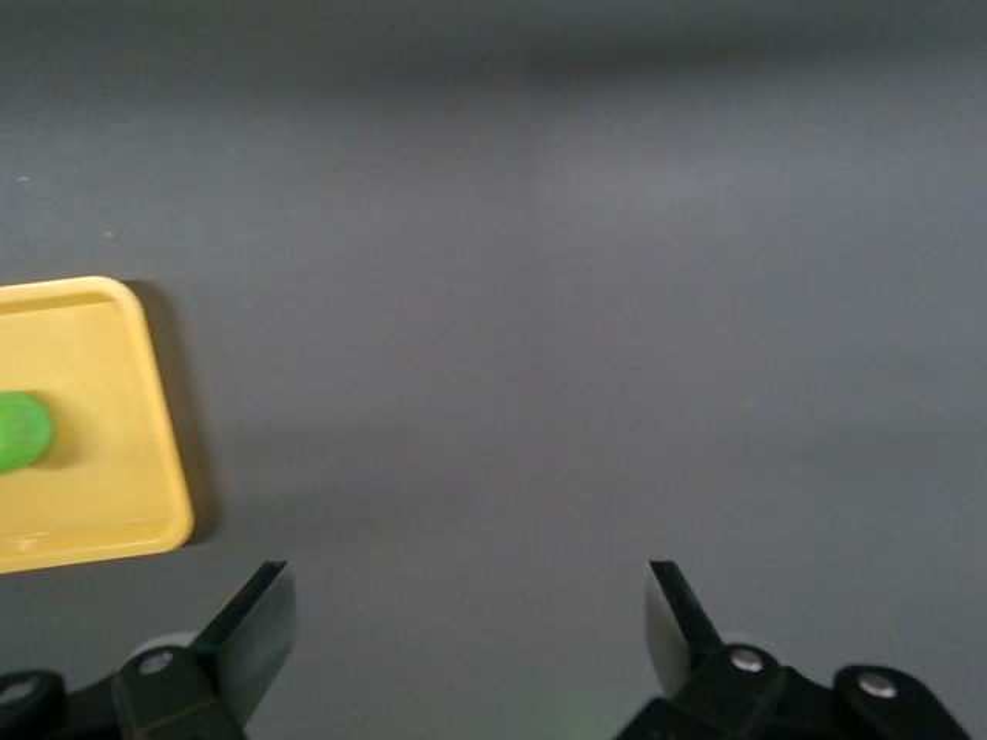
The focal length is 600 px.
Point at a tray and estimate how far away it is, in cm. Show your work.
Location: (116, 480)
Edges: (66, 279), (99, 560)
Size in the image = sqrt((99 - 66)^2 + (560 - 279)^2) = 283 px
Actual size ≈ 26.9 cm
Distance = focal length * actual size / size in the image = 600 * 26.9 / 283 = 57.0 cm
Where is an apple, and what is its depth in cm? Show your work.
Location: (23, 430)
Edges: (27, 395), (27, 466)
Size in the image = 466 - 395 = 71 px
Actual size ≈ 6.6 cm
Distance = focal length * actual size / size in the image = 600 * 6.6 / 71 = 55.8 cm
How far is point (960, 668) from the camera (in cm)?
67.7
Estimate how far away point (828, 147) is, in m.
0.55
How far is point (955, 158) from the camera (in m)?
0.56
